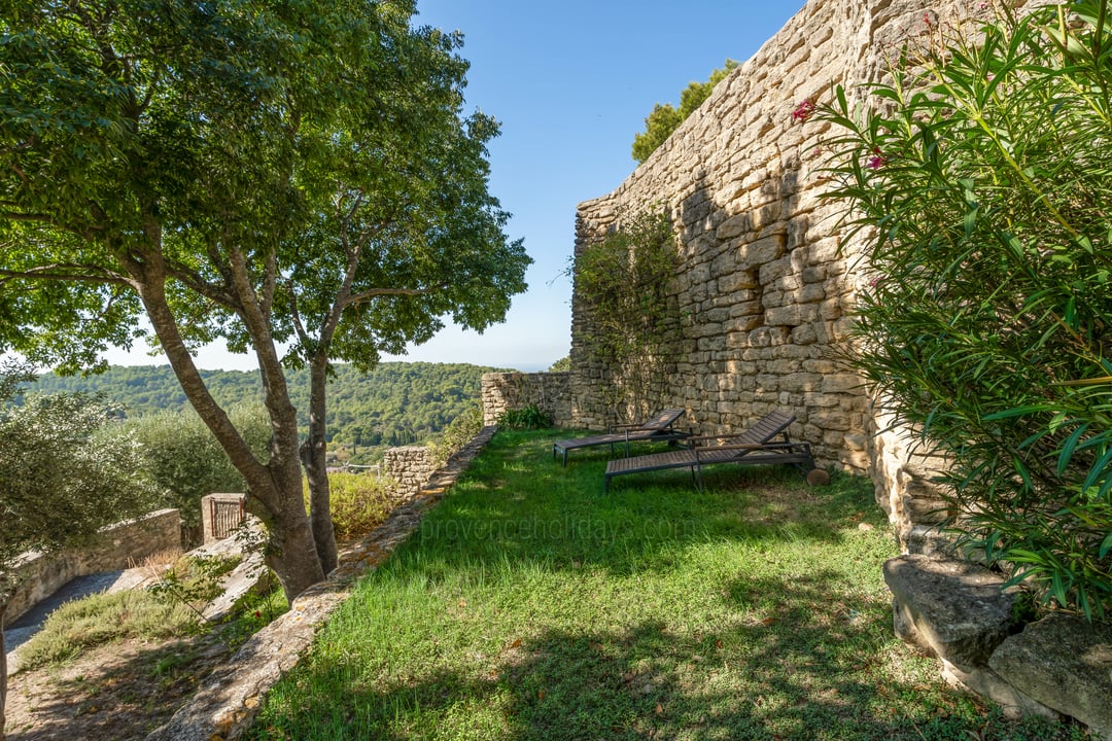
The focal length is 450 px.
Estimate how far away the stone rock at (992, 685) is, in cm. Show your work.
Opposite edges: (940, 657), (1055, 720)
Physical size ≈ 43.7 cm
Size in pixels = √((1055 - 940)² + (720 - 657)²) = 131 px
Depth = focal length × physical size / size in pixels = 450 × 43.7 / 131 = 150.1 cm
